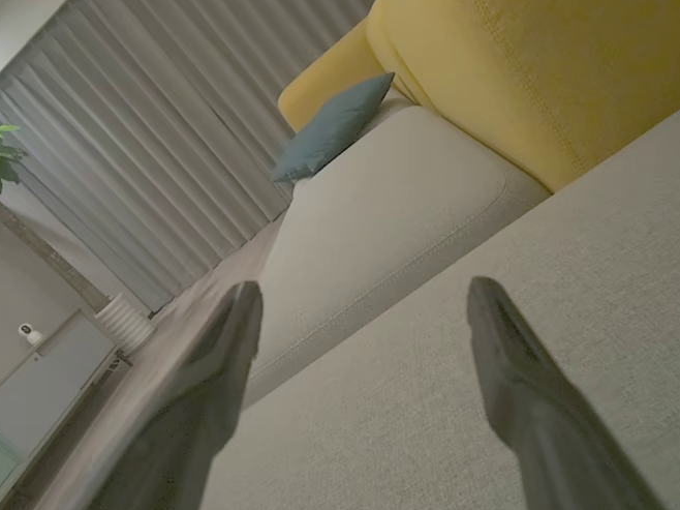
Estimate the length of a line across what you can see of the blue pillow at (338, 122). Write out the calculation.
True span ≈ 50.6 cm
Edges: (285, 180), (383, 75)
Apparent span = √((383 - 285)² + (180 - 75)²) = 144 px
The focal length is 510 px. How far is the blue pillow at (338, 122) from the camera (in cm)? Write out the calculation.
Depth = focal length × true span / apparent span = 510 × 50.6 / 144 = 179.2 cm
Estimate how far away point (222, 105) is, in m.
3.661
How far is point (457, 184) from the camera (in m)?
0.740
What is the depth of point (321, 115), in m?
1.911
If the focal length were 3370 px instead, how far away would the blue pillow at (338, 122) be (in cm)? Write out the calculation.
Depth = focal length × true span / apparent span = 3370 × 50.6 / 144 = 1184.2 cm
